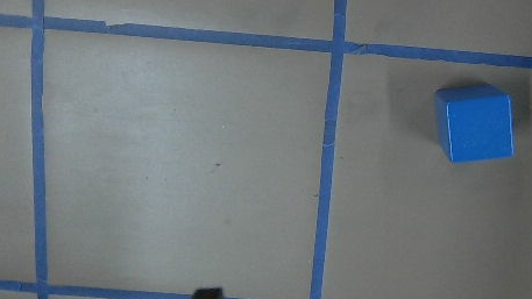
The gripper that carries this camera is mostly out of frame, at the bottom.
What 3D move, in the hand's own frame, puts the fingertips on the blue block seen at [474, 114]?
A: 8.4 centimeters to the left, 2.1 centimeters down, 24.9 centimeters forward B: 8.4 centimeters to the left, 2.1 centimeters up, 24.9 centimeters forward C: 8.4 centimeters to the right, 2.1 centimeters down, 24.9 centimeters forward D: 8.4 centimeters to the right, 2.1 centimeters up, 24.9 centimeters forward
D
